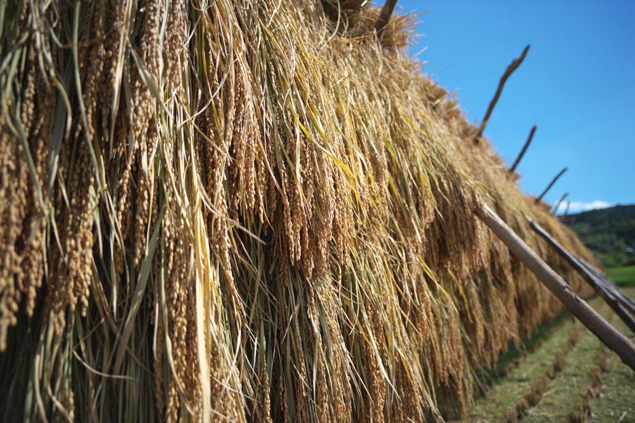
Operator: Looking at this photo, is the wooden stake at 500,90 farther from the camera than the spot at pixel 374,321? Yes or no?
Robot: Yes.
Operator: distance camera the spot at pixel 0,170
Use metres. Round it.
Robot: In this image, the depth of the spot at pixel 0,170 is roughly 0.58 m.
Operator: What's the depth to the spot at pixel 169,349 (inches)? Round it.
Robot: The spot at pixel 169,349 is at a depth of 25 in.
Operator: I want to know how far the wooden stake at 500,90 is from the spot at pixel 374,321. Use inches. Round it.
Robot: Taking depth into account, the wooden stake at 500,90 and the spot at pixel 374,321 are 59 in apart.
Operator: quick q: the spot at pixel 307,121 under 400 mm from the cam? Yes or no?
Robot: No.
